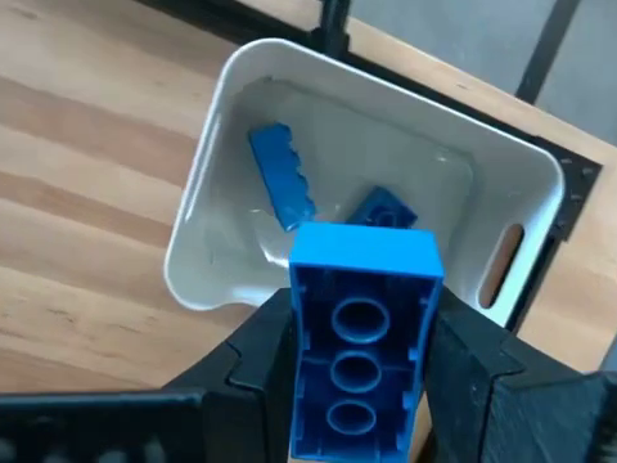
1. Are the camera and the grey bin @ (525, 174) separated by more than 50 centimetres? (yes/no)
no
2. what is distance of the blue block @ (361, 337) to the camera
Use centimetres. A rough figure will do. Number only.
9
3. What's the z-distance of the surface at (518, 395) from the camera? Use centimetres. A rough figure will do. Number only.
5
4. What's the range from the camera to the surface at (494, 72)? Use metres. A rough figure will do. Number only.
1.14
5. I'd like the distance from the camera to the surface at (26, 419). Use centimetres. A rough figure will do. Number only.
4
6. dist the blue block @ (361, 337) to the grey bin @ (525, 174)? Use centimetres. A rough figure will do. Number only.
21
